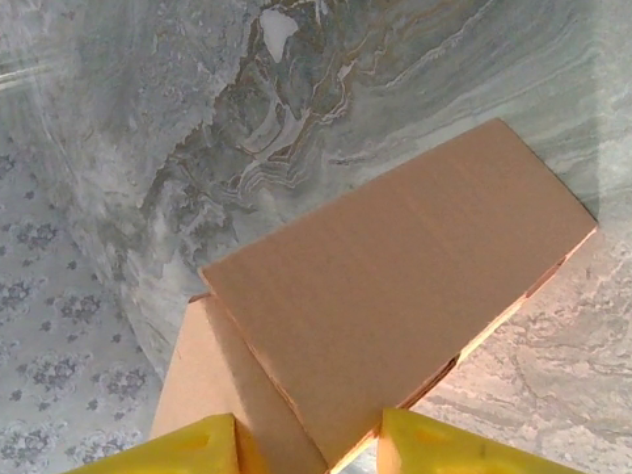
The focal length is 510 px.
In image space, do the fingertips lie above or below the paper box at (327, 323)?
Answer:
below
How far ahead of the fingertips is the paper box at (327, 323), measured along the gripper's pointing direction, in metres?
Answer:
0.009 m
